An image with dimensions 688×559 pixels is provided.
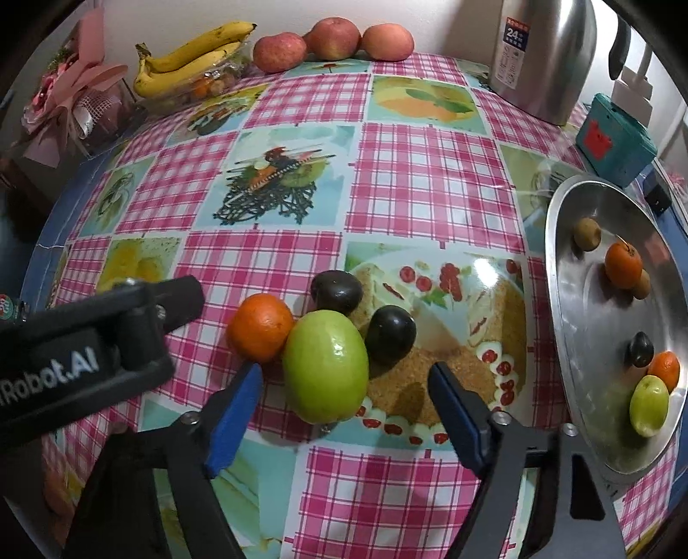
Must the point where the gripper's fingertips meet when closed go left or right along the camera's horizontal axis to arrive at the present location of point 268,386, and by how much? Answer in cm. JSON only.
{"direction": "left", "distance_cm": 4.1}

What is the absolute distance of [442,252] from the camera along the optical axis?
146 mm

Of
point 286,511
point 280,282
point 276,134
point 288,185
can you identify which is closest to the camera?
point 286,511

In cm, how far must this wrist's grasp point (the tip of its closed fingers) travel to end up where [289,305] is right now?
4.7

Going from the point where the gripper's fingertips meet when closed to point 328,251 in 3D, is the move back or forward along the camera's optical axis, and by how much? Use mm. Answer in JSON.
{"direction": "forward", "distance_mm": 25}

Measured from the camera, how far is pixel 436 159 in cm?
17.2

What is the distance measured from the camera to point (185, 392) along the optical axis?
13.3 cm

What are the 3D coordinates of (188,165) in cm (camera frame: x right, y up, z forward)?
(-15.2, 12.9, 20.6)

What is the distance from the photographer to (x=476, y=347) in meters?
0.126

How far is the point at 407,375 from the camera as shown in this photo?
0.414 feet

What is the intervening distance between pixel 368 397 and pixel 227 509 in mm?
107

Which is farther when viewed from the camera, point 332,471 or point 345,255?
point 345,255

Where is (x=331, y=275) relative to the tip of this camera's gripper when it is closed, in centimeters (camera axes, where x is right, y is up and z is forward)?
(-0.7, 4.6, 0.1)

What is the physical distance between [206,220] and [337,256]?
0.109 m

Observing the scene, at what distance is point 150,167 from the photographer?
22.1 cm

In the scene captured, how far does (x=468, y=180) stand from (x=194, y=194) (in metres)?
0.220

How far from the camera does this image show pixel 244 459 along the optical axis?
116 millimetres

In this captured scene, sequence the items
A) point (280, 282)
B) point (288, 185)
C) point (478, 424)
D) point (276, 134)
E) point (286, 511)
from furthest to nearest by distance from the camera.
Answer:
point (276, 134)
point (288, 185)
point (280, 282)
point (286, 511)
point (478, 424)

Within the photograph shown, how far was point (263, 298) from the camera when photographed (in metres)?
0.119

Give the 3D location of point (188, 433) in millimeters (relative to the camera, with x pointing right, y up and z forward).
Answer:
(-46, -41, 62)

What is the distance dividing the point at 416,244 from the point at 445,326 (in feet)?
0.165

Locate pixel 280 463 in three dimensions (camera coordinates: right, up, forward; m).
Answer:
(-0.032, -0.087, 0.115)

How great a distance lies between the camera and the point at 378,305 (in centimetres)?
14.0

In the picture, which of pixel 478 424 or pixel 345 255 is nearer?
pixel 478 424

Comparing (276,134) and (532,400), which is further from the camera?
(276,134)

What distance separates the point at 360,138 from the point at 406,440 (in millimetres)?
213

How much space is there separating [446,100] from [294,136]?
0.161 m
